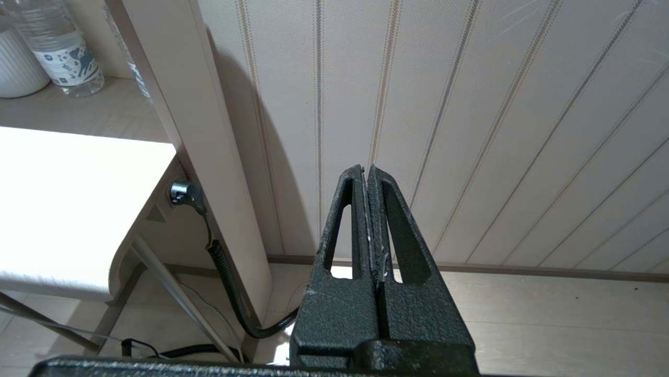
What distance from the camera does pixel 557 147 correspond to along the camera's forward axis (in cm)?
64.5

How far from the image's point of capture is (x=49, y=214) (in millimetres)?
396

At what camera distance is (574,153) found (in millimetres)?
653

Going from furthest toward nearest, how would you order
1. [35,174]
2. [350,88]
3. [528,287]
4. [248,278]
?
[528,287], [248,278], [350,88], [35,174]

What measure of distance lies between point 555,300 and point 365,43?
1.062m

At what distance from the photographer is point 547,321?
105.5 cm

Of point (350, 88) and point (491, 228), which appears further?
point (491, 228)

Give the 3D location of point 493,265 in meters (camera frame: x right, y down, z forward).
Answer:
(0.485, 0.232, 1.032)

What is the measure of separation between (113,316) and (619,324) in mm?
1585

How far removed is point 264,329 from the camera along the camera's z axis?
1.020 m

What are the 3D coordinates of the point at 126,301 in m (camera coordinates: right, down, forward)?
(-0.680, 0.366, 1.095)

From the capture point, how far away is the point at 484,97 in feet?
1.889

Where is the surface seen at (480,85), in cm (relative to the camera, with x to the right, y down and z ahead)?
(24.1, -17.2, 55.9)

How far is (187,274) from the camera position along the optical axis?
1187mm

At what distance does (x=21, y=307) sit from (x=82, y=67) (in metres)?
0.632

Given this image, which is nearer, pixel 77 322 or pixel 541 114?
pixel 541 114

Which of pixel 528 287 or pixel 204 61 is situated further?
pixel 528 287

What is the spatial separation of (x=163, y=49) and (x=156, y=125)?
152 mm

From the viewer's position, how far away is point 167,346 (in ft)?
3.315

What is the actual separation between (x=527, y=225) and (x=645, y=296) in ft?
2.108

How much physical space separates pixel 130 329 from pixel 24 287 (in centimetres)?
80.3

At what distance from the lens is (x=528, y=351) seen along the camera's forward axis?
1006mm

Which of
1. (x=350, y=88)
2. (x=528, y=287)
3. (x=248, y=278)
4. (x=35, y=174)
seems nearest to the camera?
(x=35, y=174)
